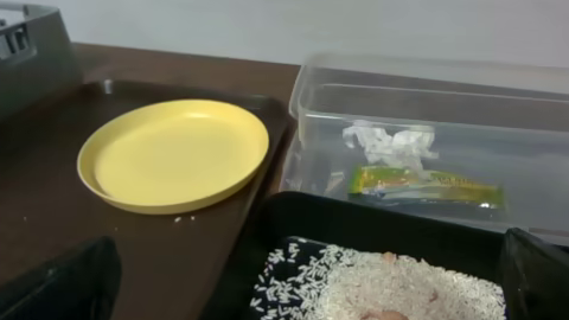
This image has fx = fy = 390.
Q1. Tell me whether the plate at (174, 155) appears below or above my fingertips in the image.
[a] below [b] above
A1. b

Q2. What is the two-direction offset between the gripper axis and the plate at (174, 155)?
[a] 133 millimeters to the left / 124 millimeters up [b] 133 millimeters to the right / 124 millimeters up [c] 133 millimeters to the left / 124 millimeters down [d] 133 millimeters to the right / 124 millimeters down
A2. c

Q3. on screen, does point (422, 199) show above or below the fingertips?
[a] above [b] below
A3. a

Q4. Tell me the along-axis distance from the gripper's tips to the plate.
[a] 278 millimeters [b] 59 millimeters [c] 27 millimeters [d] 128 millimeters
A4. a

